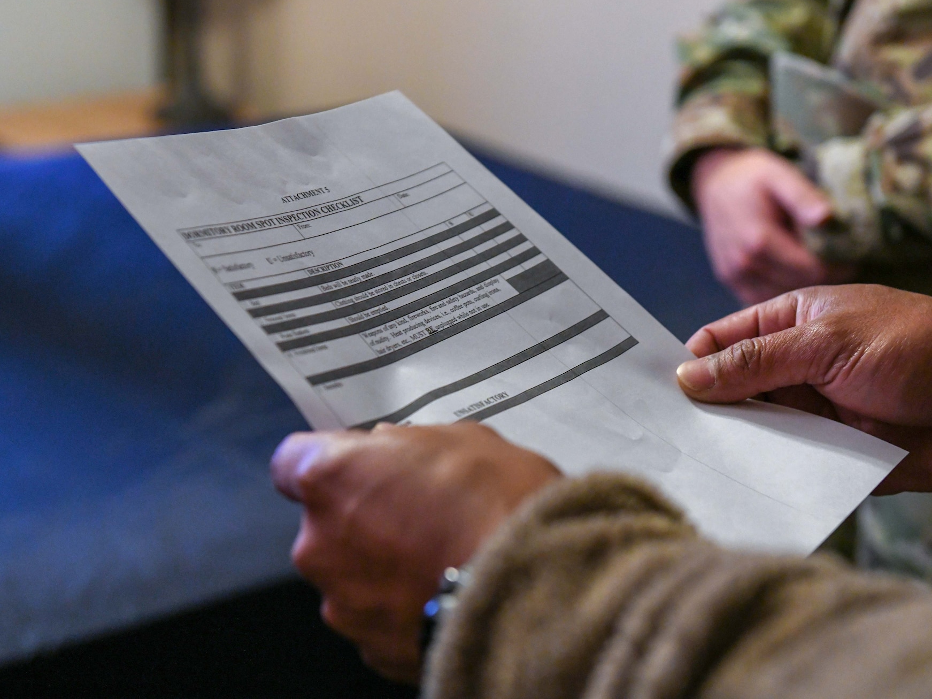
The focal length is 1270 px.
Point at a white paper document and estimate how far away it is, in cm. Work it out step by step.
Location: (463, 318)
Opposite edges: (91, 145), (848, 511)
Span in pixels = √((848 - 91)² + (511 - 145)²) = 841 px
Physical span ≈ 29.7 cm
Distance from the camera = focal length × physical span / span in pixels = 1270 × 29.7 / 841 = 44.9 cm
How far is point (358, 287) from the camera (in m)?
0.440
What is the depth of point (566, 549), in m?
0.332
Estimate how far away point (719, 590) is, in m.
0.311
